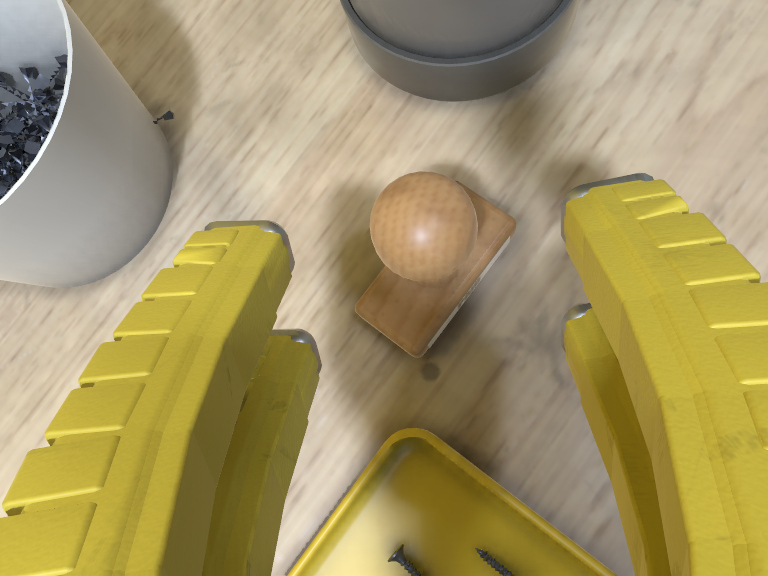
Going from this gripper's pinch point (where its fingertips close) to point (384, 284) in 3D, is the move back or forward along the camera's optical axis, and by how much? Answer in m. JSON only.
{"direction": "forward", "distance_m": 0.089}

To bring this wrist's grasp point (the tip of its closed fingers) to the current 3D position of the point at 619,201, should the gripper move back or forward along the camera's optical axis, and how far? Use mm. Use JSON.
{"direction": "back", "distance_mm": 23}

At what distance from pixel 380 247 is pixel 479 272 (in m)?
0.06

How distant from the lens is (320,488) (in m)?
0.24

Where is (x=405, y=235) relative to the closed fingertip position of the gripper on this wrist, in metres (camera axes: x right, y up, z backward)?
(-0.005, 0.017, -0.031)

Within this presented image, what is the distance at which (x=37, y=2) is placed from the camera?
0.23m

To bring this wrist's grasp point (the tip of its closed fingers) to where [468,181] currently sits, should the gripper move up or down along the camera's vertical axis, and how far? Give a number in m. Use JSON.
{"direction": "up", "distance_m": 0.044}

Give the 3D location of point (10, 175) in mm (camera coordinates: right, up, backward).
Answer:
(-153, 46, -267)

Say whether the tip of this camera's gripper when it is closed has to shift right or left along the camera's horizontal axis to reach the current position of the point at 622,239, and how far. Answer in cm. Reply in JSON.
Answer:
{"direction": "right", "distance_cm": 3.1}

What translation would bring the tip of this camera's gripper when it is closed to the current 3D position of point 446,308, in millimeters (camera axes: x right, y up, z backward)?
(12, -5, -84)

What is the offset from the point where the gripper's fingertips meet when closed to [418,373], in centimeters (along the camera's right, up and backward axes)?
(0.2, -3.0, -9.7)

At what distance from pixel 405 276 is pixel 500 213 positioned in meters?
0.06

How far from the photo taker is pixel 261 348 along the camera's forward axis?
0.404ft

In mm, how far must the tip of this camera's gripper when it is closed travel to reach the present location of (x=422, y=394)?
102

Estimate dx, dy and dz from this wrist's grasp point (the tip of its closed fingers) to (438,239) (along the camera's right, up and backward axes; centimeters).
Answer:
(0.4, 1.5, -3.1)

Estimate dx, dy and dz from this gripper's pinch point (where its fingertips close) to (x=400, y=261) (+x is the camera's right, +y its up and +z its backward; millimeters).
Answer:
(-6, 10, -35)

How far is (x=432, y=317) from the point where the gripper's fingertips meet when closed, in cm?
8.4

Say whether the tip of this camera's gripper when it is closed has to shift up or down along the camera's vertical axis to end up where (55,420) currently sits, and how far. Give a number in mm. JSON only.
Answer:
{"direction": "down", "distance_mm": 17}

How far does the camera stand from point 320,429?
9.62 inches

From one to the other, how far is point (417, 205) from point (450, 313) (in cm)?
6.6
